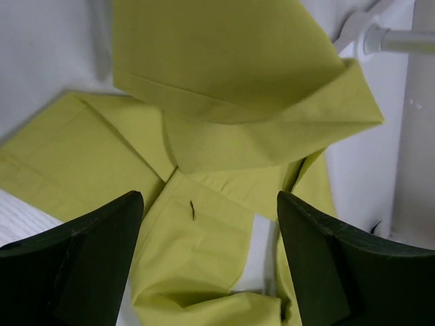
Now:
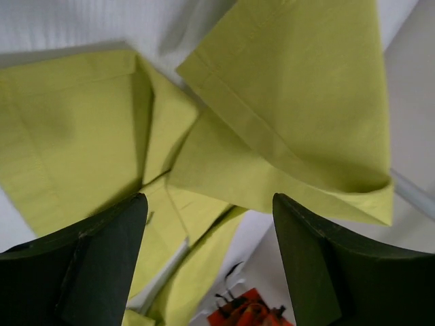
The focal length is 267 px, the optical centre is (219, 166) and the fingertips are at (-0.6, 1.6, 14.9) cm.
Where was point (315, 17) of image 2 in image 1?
out of view
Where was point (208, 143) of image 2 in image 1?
[181, 128]
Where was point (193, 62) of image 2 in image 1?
[116, 73]
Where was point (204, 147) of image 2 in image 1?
[181, 132]
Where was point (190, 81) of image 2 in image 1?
[125, 89]
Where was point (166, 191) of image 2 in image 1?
[192, 180]
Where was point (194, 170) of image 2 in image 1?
[188, 155]
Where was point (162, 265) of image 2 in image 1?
[247, 244]
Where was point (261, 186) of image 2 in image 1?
[249, 144]
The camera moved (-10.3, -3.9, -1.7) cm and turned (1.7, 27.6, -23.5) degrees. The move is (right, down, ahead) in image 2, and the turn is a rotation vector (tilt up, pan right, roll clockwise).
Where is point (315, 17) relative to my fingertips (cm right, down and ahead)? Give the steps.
Match in image 1: out of view, so can't triangulate
Depth by eye ≈ 14.6 cm
Right of the camera ≈ 5.3 cm
Down from the camera ≈ -8.3 cm
Offset = (right, down, depth) − fingertips = (5.3, -8.3, 14.6) − (-0.6, 1.6, 14.9) = (5.9, -9.9, -0.3) cm
Would closing now pinch that exact spot? no
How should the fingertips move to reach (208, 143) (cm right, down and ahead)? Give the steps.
Match in image 1: (181, 128)
Lens distortion: small
With the camera's turn undone = (181, 128) rotated by (-1.7, -27.6, 23.5) degrees = (55, 85)
Disparity in x = 55 − 208 = -153 px
Pixels from centre = 55 − 219 = -164 px
Depth = (focal length × move right − pixels from centre × move ahead) / disparity = (267 × (-10.3) − (-164) × (-1.7)) / (-153) = (-2750.1 − 278.8) / (-153) = -3028.9 / (-153) = 19.8 cm
Right of the camera = (x − centre x) × depth / focal length = (208 − 219) × 19.8 / 267 = -0.8 cm
Down from the camera = (y − centre y) × depth / focal length = (143 − 166) × 19.8 / 267 = -1.7 cm
Offset = (right, down, depth) − fingertips = (-0.8, -1.7, 19.8) − (-0.6, 1.6, 14.9) = (-0.2, -3.3, 4.9) cm
Would closing now pinch that exact spot? no
